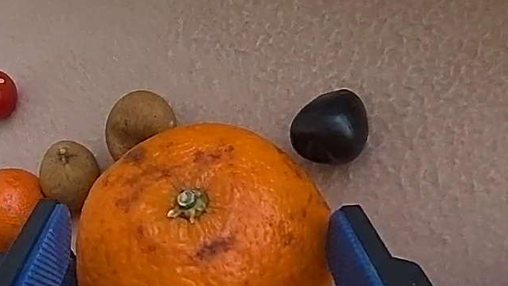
Could the robot's hand less easily wrap fully around the dark fruit seen at (330, 130) than around the large orange seen at (200, 231)?
(1) no
(2) yes
Answer:
1
Swiping on a touchscreen showing this image from the dark fruit seen at (330, 130) straight over to the large orange seen at (200, 231), would the swipe go right or left?
(1) left
(2) right
Answer:
1
Which direction, right or left, should a viewer glance to move from the dark fruit seen at (330, 130) over to the large orange seen at (200, 231) in this picture?
(1) right
(2) left
Answer:
2
